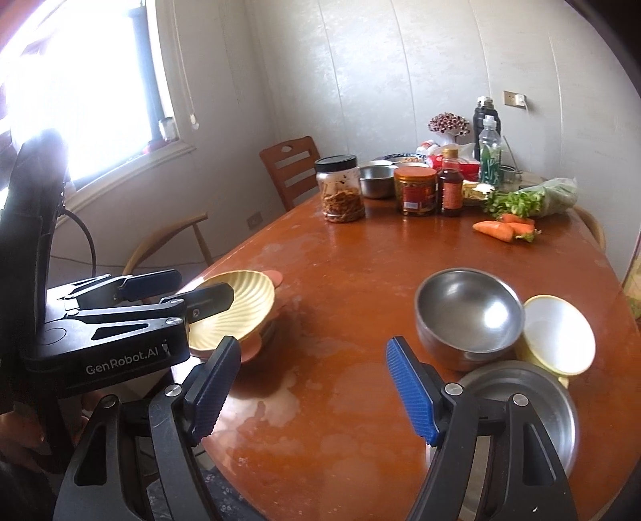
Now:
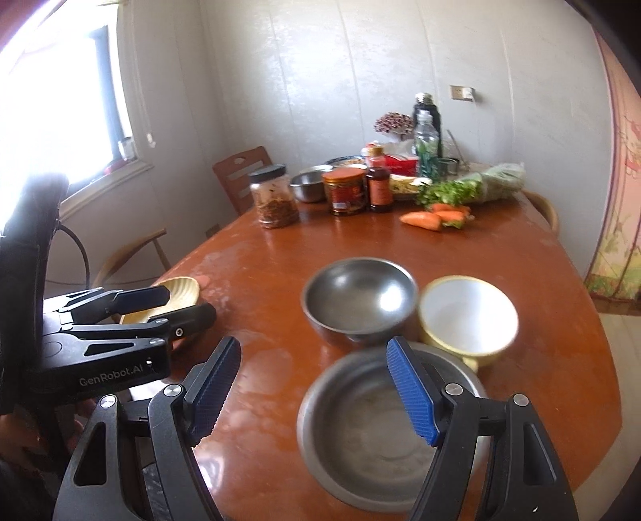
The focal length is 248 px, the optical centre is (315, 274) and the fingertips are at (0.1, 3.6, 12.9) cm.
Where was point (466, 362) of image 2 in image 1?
[560, 380]
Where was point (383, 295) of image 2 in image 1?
[490, 311]
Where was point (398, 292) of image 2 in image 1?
[503, 308]
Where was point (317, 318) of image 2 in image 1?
[434, 331]
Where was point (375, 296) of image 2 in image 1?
[484, 311]
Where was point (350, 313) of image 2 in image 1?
[462, 328]
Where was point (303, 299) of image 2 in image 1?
[417, 308]
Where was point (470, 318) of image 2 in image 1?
[550, 336]
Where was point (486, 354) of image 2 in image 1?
[574, 374]
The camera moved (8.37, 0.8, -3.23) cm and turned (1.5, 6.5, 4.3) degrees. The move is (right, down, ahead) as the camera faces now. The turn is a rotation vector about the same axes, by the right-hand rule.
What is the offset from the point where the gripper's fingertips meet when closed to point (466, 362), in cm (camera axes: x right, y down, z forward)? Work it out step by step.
Match in image 1: (560, 380)
Lens distortion: too large to triangulate
Depth by eye ≈ 18.0 cm
Right of the camera ≈ 13.3 cm
Down from the camera ≈ 7.8 cm
Offset = (right, down, depth) − fingertips = (13.3, 7.8, 18.0) − (0.1, 3.6, 12.9) = (13.2, 4.2, 5.1) cm
If I closed now, would that point be between the fingertips? no
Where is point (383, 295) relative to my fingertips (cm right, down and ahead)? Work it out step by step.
Match in image 1: (490, 311)
Lens distortion: too large to triangulate
Depth by eye ≈ 27.1 cm
Right of the camera ≈ 7.7 cm
Down from the camera ≈ 2.4 cm
Offset = (right, down, depth) − fingertips = (7.7, 2.4, 27.1) − (0.1, 3.6, 12.9) = (7.6, -1.2, 14.2) cm
If I closed now, would that point be between the fingertips? no
